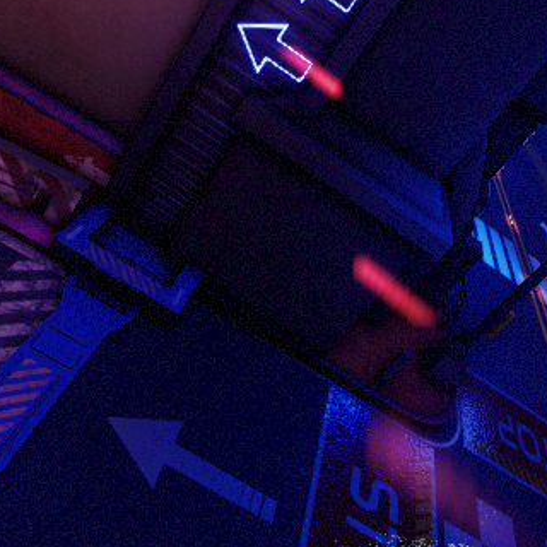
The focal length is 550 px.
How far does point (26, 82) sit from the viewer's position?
10773 millimetres

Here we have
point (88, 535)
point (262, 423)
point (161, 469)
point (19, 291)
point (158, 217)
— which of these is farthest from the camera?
point (158, 217)

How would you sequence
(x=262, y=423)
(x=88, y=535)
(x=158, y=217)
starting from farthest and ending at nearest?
(x=158, y=217)
(x=262, y=423)
(x=88, y=535)

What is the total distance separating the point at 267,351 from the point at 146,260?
9.79 ft

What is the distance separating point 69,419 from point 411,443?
6.75 metres

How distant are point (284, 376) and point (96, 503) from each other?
412 centimetres

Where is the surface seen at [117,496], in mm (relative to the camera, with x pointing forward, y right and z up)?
(8402, -1996, -2841)

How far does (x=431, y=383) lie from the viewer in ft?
43.8

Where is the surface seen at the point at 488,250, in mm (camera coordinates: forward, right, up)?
(21685, 8819, 980)

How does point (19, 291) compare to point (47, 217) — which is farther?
point (47, 217)

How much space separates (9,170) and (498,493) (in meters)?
11.7

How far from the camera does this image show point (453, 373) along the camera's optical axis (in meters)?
13.3

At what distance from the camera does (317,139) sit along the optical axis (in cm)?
922

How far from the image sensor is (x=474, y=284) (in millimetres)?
18786

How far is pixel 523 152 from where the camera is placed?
40.1 meters

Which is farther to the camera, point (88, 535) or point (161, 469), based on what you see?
point (161, 469)

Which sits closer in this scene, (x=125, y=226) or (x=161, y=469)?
(x=161, y=469)

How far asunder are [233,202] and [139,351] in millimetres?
2975

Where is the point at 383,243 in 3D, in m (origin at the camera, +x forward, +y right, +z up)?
(10.11, 2.08, 0.60)

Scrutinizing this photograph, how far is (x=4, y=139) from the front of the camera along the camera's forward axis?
10083 millimetres

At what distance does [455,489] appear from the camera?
38.6 ft

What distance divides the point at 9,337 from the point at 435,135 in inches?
293

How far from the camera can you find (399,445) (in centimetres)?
1177
